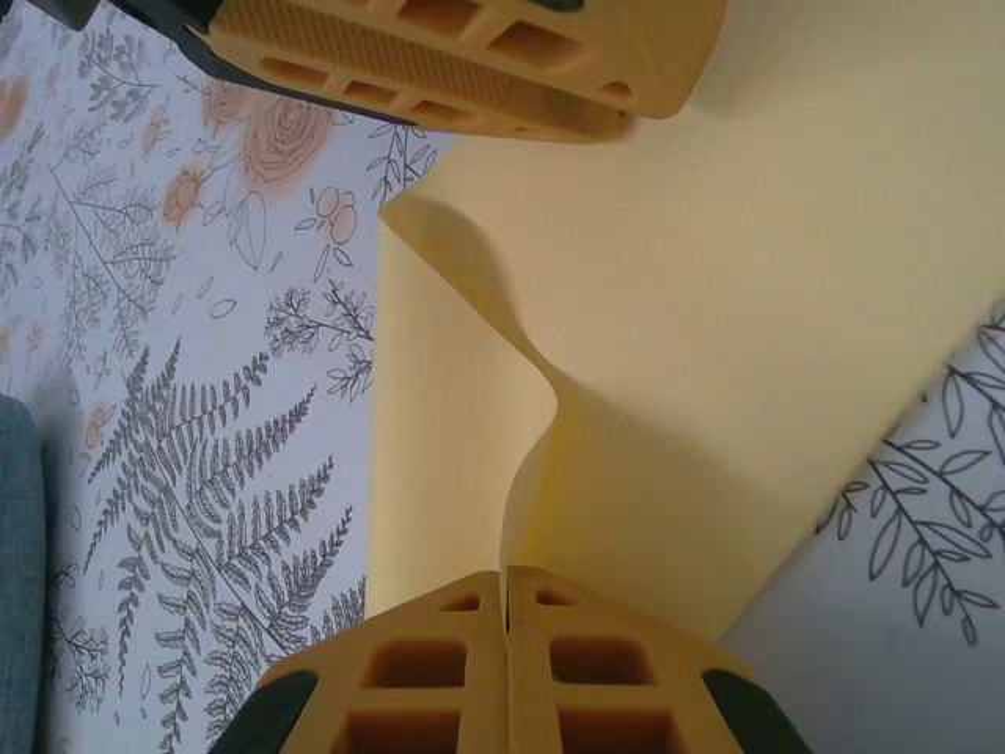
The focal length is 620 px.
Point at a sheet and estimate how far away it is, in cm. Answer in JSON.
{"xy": [754, 314], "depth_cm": 8.7}
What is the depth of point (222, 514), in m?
0.153
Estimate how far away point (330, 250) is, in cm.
14.9
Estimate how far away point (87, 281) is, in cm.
23.2
